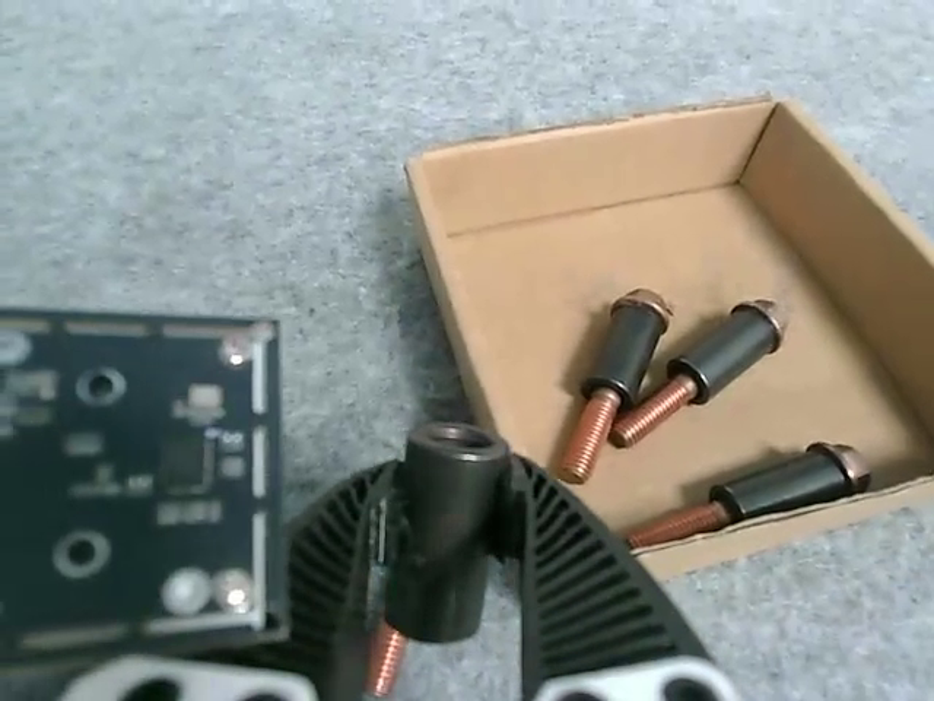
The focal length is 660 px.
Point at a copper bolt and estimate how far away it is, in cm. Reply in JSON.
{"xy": [676, 395], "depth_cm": 20.4}
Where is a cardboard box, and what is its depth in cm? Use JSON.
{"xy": [715, 205], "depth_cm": 27.2}
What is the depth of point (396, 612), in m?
0.12
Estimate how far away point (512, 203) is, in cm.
25.3
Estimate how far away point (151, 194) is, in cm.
26.8
